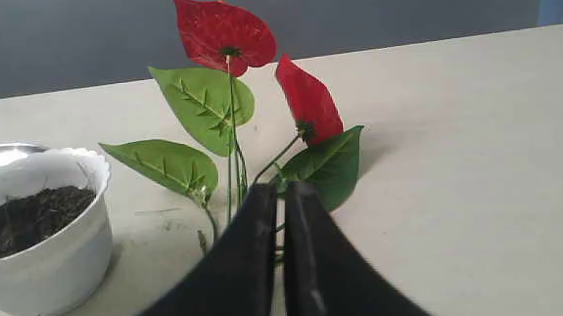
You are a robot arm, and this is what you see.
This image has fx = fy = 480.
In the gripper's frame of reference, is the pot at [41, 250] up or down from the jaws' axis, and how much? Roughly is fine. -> 13 cm down
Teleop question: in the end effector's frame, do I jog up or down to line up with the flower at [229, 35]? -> down
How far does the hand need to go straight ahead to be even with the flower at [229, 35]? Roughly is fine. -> 34 cm
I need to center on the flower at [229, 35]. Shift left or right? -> left
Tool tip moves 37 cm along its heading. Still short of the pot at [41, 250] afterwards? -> no
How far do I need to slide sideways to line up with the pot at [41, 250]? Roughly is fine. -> 15 cm to the left
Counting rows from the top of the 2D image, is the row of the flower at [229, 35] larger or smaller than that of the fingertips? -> smaller
